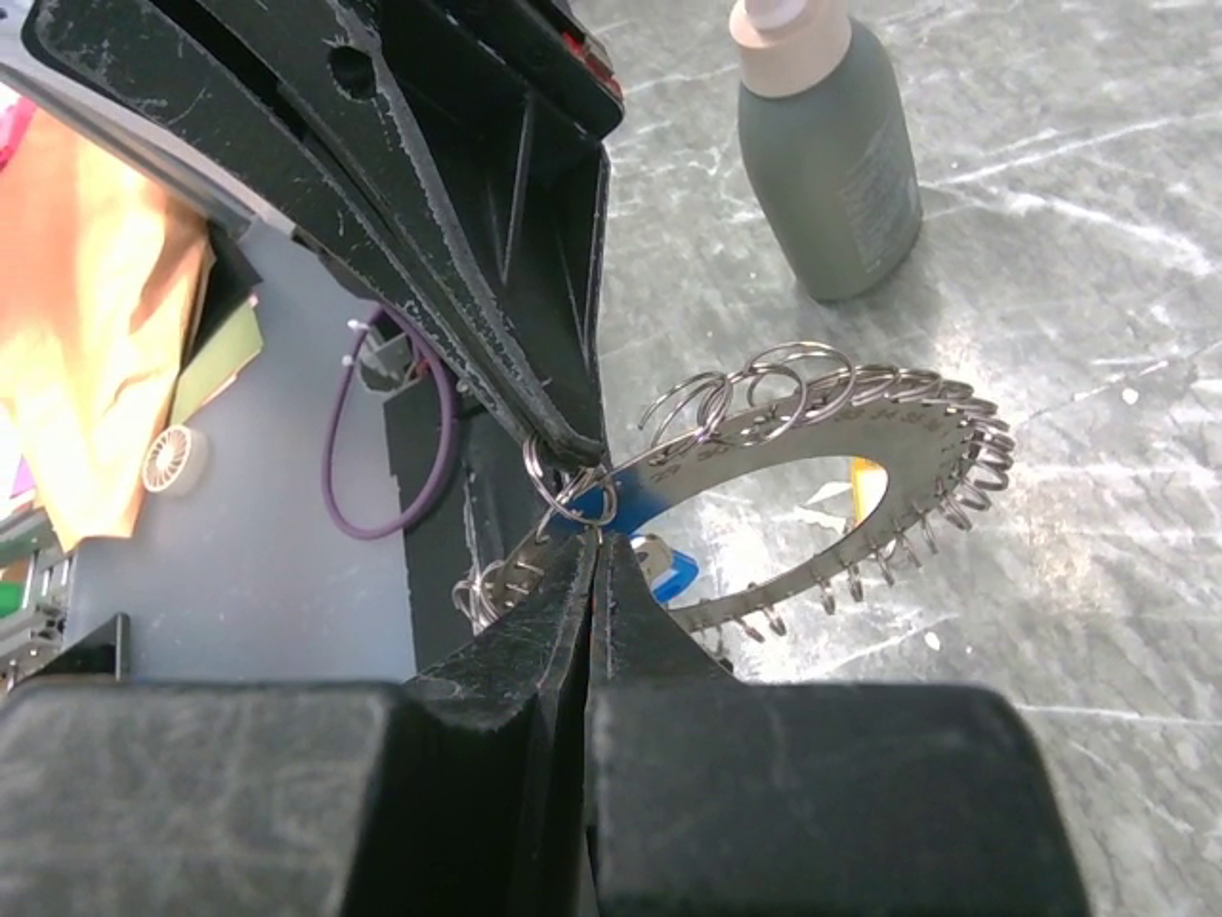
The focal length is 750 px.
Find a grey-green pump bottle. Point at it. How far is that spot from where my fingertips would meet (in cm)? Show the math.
Where the fingertips would meet: pixel (598, 548), depth ≈ 14.9 cm
Grey-green pump bottle: pixel (825, 144), depth ≈ 32.3 cm
Ahead = object depth - fingertip depth = 32.3 - 14.9 = 17.4 cm
Right of the fingertips ≈ 9.2 cm
Down from the fingertips ≈ -15.3 cm
Distance = √(ahead² + right² + down²) = √(17.4² + 9.2² + (-15.3)²) = 24.9 cm
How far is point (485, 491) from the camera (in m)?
0.486
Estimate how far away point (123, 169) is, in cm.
73.9
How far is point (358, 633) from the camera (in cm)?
49.4
